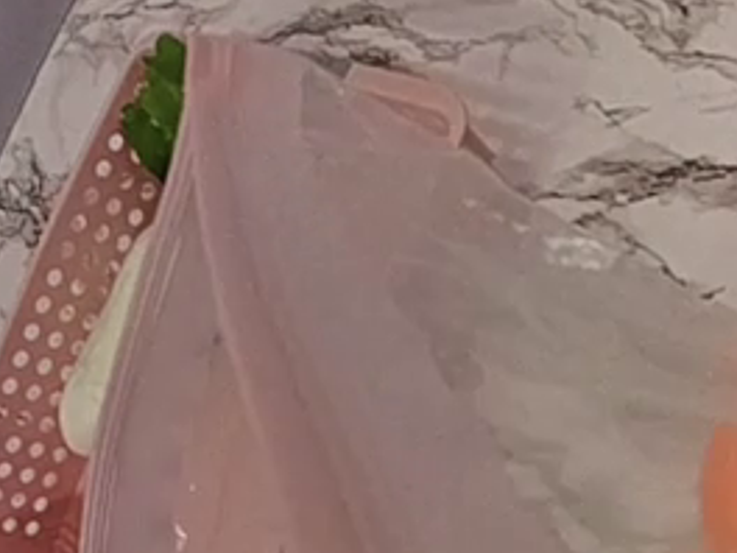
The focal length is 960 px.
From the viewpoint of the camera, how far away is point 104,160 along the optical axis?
0.474 metres

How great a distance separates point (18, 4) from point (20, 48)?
1.44 inches

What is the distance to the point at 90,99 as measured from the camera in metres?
0.624

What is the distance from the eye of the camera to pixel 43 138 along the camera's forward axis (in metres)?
0.642

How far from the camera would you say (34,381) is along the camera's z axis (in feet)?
1.561

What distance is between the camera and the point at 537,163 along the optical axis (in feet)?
1.388

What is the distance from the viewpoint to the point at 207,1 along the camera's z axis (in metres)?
0.587

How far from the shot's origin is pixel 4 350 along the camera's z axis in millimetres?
459

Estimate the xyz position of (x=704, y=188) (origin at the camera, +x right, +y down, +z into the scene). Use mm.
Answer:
(137, -38, 379)

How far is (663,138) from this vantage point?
0.396 m

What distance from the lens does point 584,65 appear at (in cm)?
42.8

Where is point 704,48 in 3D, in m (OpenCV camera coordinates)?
(0.145, -0.102, 0.398)

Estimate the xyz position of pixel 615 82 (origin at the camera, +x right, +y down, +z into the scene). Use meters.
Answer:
(0.109, -0.088, 0.417)
